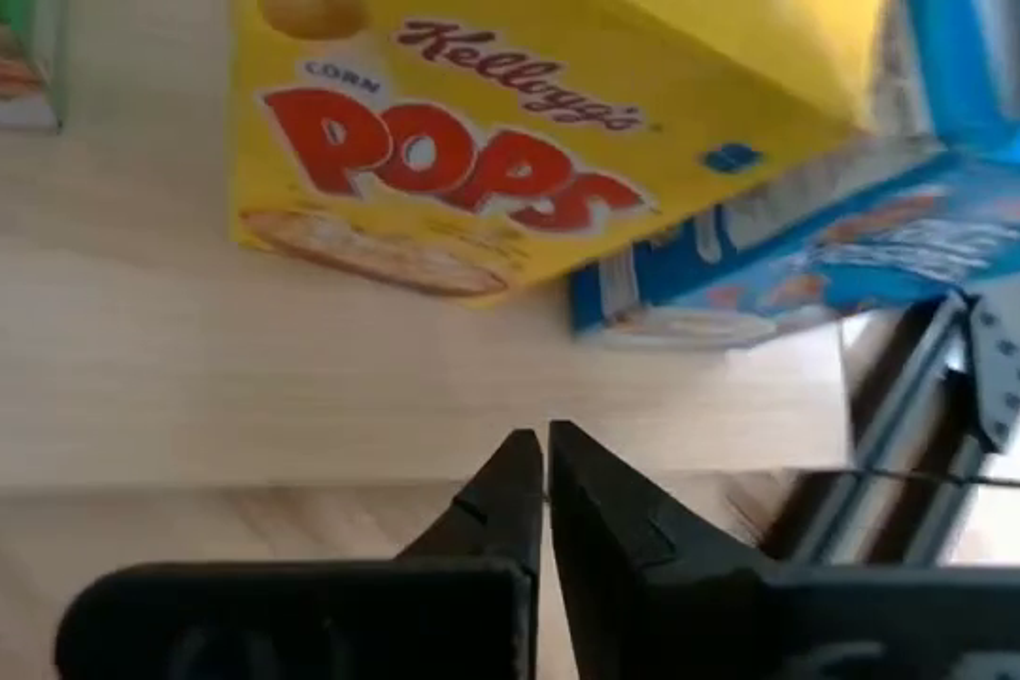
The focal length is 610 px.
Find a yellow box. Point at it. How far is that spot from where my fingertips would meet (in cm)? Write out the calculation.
Where the fingertips would meet: pixel (552, 444), depth ≈ 10.9 cm
Yellow box: pixel (482, 138), depth ≈ 9.7 cm
Forward = object depth − fingertip depth = 9.7 − 10.9 = -1.2 cm
Right of the fingertips ≈ -1.2 cm
Down from the fingertips ≈ -5.0 cm
Distance = √(forward² + right² + down²) = √((-1.2)² + (-1.2)² + (-5.0)²) = 5.3 cm
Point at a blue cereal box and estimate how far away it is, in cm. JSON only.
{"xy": [939, 208], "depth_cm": 10.4}
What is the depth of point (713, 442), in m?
0.213
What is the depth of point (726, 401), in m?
0.217
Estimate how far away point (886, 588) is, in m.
0.035
